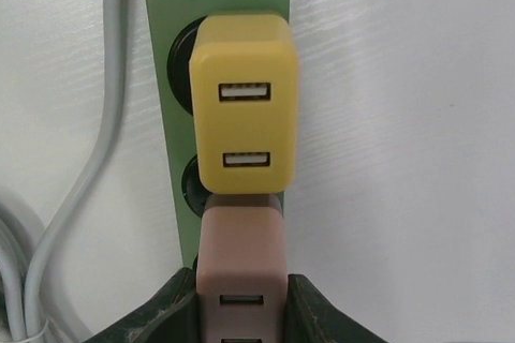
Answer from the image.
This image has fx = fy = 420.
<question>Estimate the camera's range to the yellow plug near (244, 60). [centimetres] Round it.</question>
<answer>9 cm</answer>
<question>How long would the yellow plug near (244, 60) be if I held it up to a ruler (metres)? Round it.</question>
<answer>0.05 m</answer>
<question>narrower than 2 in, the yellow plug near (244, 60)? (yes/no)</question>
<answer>yes</answer>
